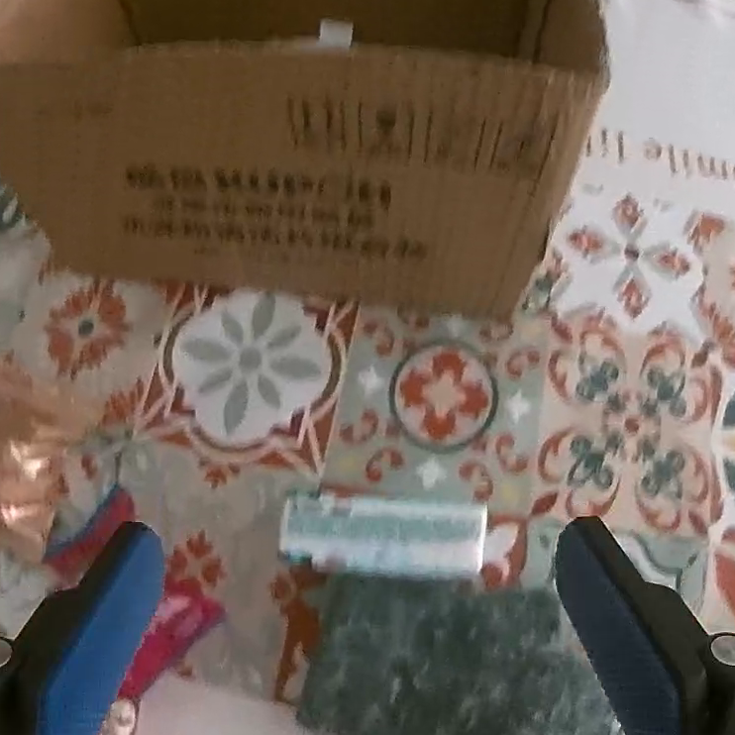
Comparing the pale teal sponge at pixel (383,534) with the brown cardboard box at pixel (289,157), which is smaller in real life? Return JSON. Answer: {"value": "pale teal sponge"}
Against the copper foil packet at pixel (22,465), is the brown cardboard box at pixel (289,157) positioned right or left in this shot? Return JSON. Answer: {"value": "right"}
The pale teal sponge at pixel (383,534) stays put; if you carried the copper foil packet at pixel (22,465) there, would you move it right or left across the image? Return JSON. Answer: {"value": "right"}
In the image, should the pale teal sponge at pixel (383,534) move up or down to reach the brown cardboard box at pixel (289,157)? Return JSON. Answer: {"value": "up"}
